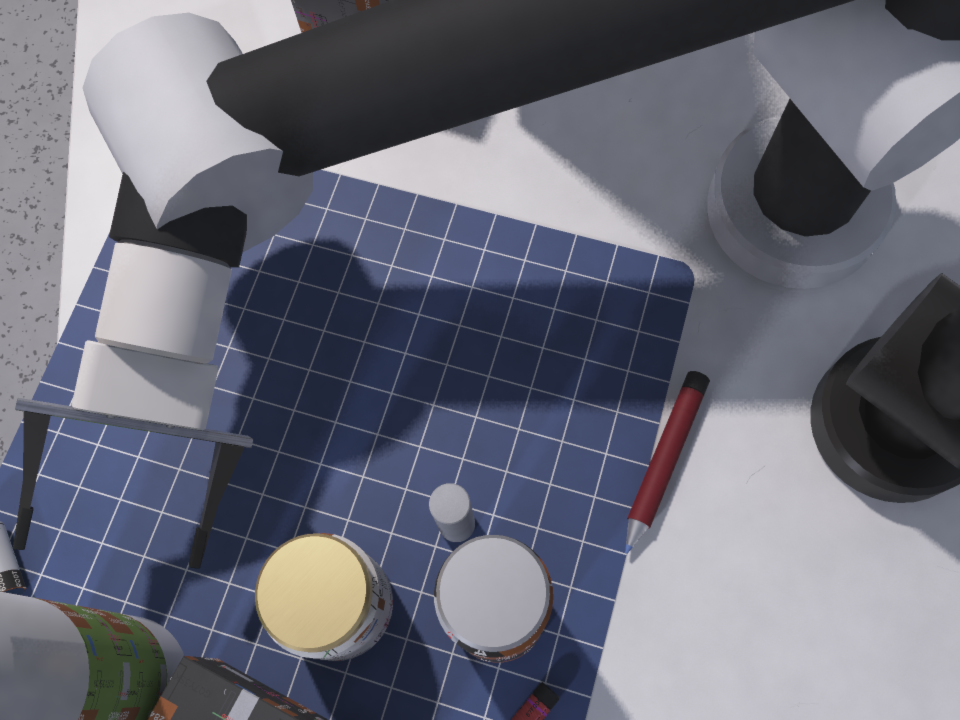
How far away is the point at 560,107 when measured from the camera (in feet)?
2.504

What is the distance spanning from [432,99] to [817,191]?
27.1 cm

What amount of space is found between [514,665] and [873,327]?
0.352 meters

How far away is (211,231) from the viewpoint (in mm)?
552

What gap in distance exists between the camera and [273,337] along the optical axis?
2.321 ft

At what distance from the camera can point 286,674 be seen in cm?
63.1

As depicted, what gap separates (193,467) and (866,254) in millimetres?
500

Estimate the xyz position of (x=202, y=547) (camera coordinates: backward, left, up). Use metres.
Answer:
(-0.588, 0.170, -0.115)

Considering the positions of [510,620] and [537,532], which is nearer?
[510,620]

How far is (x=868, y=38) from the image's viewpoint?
0.510 m

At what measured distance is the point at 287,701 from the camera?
1.984 ft

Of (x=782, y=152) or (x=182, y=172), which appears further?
(x=782, y=152)

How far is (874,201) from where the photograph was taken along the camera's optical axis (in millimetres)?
689

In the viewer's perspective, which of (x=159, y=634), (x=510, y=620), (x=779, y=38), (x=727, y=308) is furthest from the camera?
(x=727, y=308)

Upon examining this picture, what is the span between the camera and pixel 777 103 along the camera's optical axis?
29.83 inches

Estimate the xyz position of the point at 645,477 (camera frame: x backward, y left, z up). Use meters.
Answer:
(-0.653, -0.113, -0.080)

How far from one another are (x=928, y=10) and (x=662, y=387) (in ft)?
0.966
